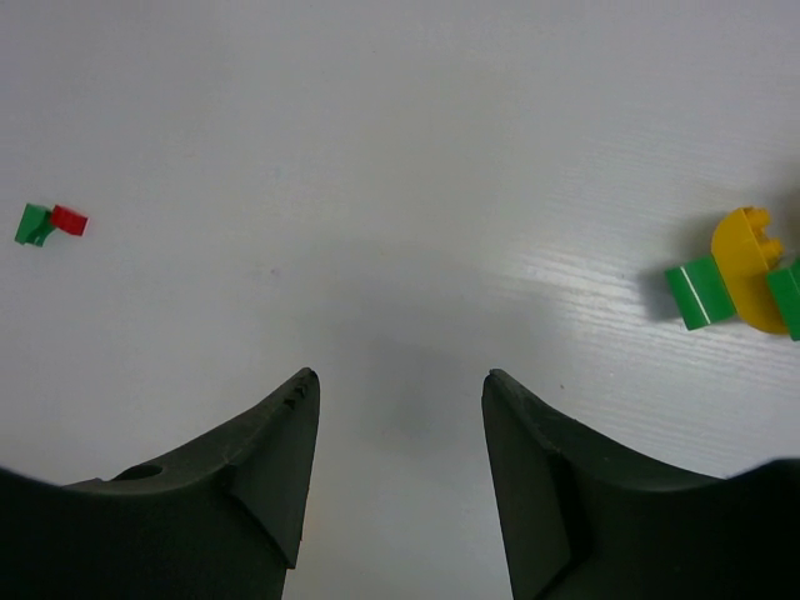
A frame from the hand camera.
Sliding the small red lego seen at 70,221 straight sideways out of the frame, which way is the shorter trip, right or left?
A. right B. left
B
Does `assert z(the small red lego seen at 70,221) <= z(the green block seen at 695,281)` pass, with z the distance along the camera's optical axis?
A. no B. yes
A
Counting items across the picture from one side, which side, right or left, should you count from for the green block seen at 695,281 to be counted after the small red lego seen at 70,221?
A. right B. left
B
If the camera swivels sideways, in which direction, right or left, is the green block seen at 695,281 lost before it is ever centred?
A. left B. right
A
